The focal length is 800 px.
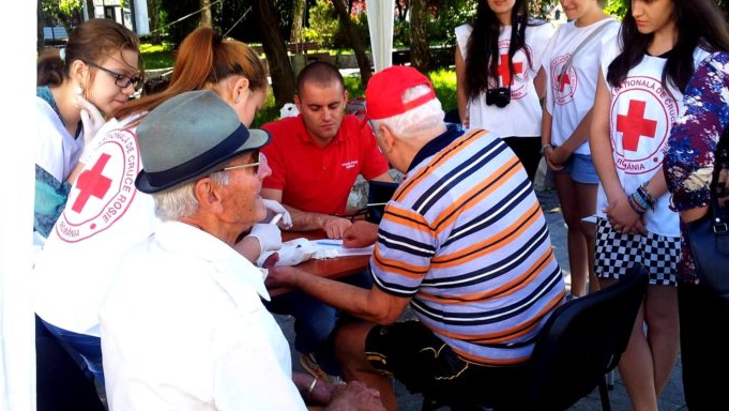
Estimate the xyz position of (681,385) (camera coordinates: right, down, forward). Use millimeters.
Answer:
(1424, 811, 3602)

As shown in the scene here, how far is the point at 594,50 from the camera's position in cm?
402

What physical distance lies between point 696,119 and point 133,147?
1.50m

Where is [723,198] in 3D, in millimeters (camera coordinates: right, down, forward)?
(949, -18, 2129)

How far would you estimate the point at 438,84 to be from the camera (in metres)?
13.5

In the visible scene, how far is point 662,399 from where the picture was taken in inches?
138

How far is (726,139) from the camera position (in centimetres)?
211

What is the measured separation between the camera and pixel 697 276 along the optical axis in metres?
2.16

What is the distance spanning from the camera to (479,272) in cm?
233

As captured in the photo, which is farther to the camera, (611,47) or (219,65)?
(611,47)

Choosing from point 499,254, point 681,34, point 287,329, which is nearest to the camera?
point 499,254

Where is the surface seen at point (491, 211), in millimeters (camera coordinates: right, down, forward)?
(368, 17, 2319)

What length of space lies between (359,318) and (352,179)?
44.3 inches

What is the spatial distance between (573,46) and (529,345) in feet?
7.18

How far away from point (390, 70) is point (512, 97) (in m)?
2.31

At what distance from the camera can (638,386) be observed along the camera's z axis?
118 inches

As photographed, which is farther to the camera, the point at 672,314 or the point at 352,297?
the point at 672,314

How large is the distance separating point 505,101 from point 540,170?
2.52m

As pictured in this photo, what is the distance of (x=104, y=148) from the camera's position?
2236mm

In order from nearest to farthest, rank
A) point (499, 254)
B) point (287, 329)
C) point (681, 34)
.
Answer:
point (499, 254) → point (681, 34) → point (287, 329)

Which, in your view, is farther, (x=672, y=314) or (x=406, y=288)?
(x=672, y=314)

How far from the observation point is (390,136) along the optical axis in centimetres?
246

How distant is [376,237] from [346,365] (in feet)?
1.55
